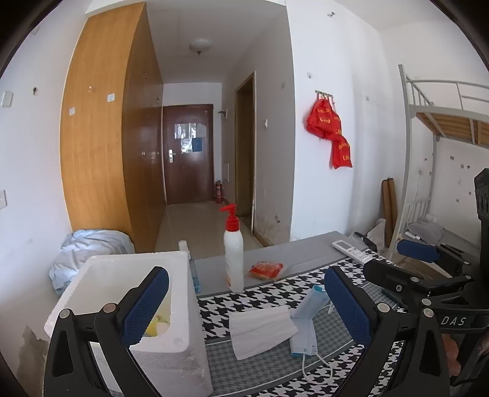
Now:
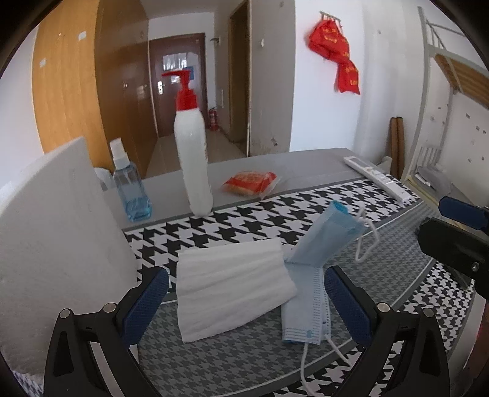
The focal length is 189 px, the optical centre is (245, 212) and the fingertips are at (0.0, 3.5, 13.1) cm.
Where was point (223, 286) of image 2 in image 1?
[258, 330]
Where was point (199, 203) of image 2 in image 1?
[237, 285]
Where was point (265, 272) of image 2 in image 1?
[280, 323]
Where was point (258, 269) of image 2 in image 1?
[276, 321]
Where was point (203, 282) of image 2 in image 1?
[246, 329]
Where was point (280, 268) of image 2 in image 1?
[288, 320]
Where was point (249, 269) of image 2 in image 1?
[271, 322]
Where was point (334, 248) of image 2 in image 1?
[316, 309]
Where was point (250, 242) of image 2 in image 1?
[269, 308]
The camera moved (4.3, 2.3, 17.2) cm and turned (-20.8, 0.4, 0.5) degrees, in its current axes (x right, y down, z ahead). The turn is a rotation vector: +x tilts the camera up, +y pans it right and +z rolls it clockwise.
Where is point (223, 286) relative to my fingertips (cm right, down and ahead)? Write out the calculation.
In image 1: (258, 330)
Lens distortion: too large to triangulate
Estimated depth ≈ 17.5 cm
Right of the camera ≈ -2.2 cm
Down from the camera ≈ 7.2 cm
Offset = (right, down, depth) - fingertips = (-2.2, 7.2, 17.5) - (0.0, 3.5, 13.1) = (-2.2, 3.7, 4.4) cm
Would closing now pinch that exact spot? no
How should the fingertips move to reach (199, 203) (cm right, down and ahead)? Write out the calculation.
In image 1: (237, 285)
Lens distortion: small
Without the rotation = (237, 285) rotated by (20.8, -0.4, -0.5) degrees = (237, 213)
Parallax in x = 237 - 199 = 38 px
Pixels from centre = 237 - 245 = -8 px
Depth = (focal length · move right - pixels from centre · move ahead) / parallax = (189 · 4.3 - (-8) · 17.2) / 38 = (812.7 - (-137.6)) / 38 = 950.3 / 38 = 25.0 cm
Right of the camera ≈ -6.3 cm
Down from the camera ≈ -1.3 cm
Offset = (right, down, depth) - fingertips = (-6.3, -1.3, 25.0) - (0.0, 3.5, 13.1) = (-6.3, -4.8, 11.9) cm
Would closing now pinch that exact spot? no
